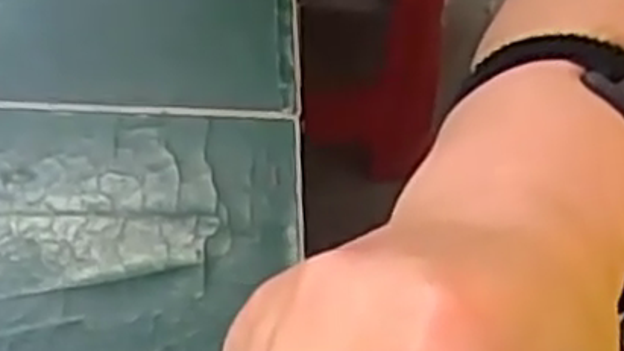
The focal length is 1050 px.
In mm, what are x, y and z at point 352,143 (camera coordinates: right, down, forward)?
(47, -37, 1228)

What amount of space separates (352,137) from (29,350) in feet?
3.12

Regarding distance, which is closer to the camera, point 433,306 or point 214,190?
point 433,306

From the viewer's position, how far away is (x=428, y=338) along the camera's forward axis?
0.18 meters

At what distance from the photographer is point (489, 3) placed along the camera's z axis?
1.50 m

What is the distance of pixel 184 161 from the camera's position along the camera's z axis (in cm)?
32.7

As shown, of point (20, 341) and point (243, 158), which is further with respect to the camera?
point (243, 158)

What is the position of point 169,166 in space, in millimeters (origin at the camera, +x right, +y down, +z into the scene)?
(-44, -3, 324)

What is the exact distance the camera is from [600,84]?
0.28 meters

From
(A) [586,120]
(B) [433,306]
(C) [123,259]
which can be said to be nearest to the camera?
(B) [433,306]

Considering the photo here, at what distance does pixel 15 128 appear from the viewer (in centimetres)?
33.2

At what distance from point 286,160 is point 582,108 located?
0.10 meters

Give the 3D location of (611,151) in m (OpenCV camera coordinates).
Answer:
(0.074, -0.006, 0.266)

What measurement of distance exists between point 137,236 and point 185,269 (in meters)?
0.02

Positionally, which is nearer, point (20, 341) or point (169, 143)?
point (20, 341)

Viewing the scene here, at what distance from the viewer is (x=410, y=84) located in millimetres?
1191

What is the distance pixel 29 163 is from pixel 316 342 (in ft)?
0.54

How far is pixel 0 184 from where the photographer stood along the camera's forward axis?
1.045 ft

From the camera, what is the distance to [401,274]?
0.19m

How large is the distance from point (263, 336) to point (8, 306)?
0.12 metres

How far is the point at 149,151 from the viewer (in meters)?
0.33

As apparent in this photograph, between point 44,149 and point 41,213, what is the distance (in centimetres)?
2.4

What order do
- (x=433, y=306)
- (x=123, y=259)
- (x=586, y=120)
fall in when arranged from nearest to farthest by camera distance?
(x=433, y=306) → (x=586, y=120) → (x=123, y=259)
